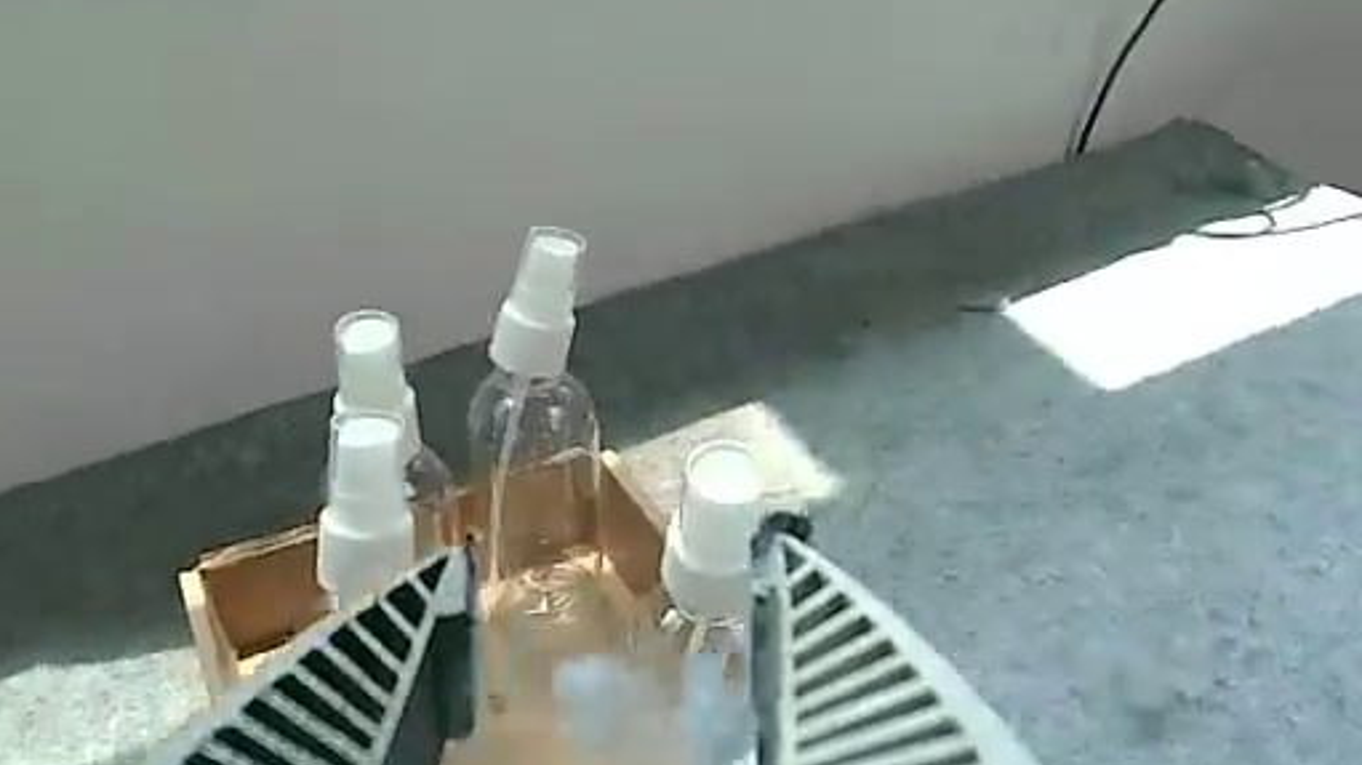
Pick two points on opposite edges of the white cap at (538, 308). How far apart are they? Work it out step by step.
Real size ≈ 4.3 cm
Opposite edges: (524, 373), (555, 230)
Size in the image = sqrt((555 - 524)^2 + (373 - 230)^2) = 146 px
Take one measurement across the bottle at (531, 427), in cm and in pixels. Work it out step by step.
Real size ≈ 4.0 cm
Opposite edges: (470, 427), (598, 427)
Size in the image = 598 - 470 = 128 px
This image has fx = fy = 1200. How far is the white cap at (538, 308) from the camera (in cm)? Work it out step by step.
Depth = focal length * real size / size in the image = 1200 * 4.3 / 146 = 35.3 cm
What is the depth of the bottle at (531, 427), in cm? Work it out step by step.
Depth = focal length * real size / size in the image = 1200 * 4.0 / 128 = 37.5 cm
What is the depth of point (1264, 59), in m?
0.716
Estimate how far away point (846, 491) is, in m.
0.462
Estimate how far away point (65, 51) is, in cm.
41.7
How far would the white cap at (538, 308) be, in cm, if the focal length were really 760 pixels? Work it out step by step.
Depth = focal length * real size / size in the image = 760 * 4.3 / 146 = 22.4 cm
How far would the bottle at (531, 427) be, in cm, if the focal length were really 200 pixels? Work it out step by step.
Depth = focal length * real size / size in the image = 200 * 4.0 / 128 = 6.2 cm
